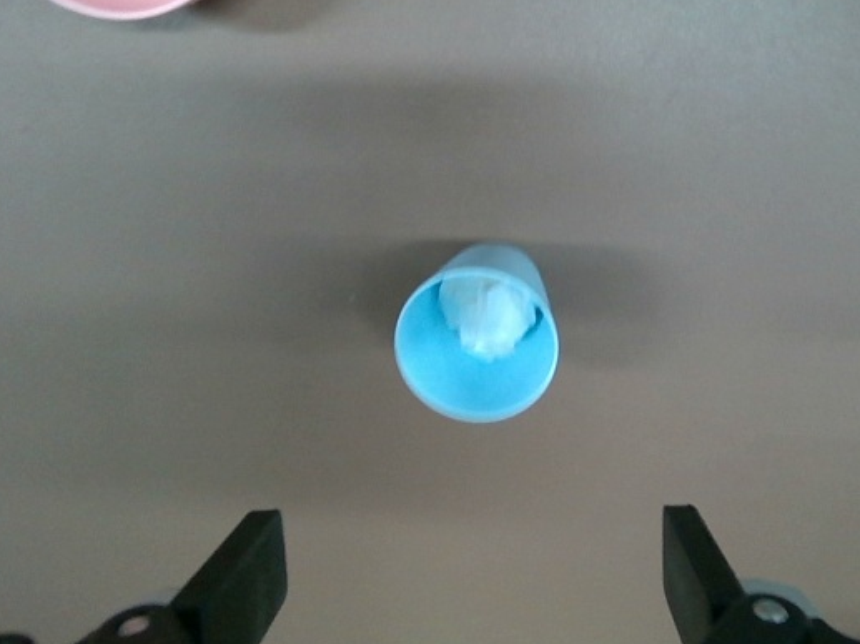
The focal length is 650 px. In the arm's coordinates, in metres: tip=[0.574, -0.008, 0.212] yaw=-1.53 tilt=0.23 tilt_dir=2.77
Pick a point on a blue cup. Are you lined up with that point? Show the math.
Blue cup: pixel (468, 386)
Where the gripper would land: (527, 273)
Error right in the picture ≈ -0.029 m
Error up in the picture ≈ -0.052 m
Picture right, in the arm's axes = (cos(yaw), sin(yaw)) = (cos(-1.53), sin(-1.53)) = (0.041, -0.999)
Picture up, in the arm's axes = (-sin(yaw), cos(yaw)) = (0.999, 0.041)
Move = error right × picture right + error up × picture up = -0.029 × (0.041, -0.999) + (-0.052) × (0.999, 0.041) = (-0.053, 0.027) m
Goal = tip + move = (0.574, -0.008) + (-0.053, 0.027) = (0.521, 0.019) m
Length of the move = √((-0.053)² + 0.027²) = 0.059 m
Lined up (within 0.02 m)? 0.059 ≥ 0.02, so no
